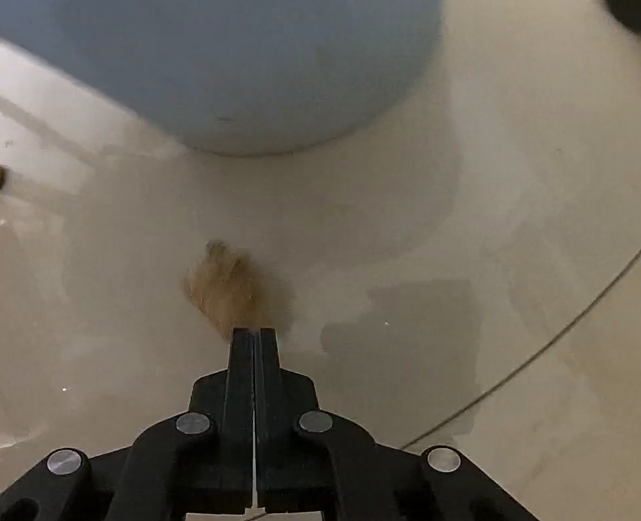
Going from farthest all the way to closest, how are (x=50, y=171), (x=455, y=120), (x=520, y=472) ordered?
(x=50, y=171) > (x=455, y=120) > (x=520, y=472)

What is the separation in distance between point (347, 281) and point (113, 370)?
14.0 centimetres

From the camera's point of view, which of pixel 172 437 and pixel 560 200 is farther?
pixel 560 200

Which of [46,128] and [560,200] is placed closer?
[560,200]

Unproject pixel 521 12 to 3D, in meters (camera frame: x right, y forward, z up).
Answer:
(0.126, 0.188, 0.141)

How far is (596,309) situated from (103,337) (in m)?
0.261

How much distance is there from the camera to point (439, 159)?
0.617ft

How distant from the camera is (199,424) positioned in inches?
3.13

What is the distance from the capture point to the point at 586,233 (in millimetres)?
168

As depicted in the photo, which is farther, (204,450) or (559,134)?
(559,134)

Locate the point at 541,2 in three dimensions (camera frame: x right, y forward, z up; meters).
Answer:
(0.143, 0.186, 0.150)

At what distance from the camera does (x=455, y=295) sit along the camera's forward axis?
0.178m

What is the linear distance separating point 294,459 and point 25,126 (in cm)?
33.2

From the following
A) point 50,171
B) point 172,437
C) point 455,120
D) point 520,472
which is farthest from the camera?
point 50,171

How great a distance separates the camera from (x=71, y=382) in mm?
210

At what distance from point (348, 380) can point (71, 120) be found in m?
0.255

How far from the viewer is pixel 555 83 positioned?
17.9 cm

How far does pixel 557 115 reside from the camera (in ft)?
0.583

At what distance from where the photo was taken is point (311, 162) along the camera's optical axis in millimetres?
200

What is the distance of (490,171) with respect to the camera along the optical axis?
0.183 meters

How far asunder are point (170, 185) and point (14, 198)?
0.502 ft

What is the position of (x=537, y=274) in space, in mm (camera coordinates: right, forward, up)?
(102, 171, -8)

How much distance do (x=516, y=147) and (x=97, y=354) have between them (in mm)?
254
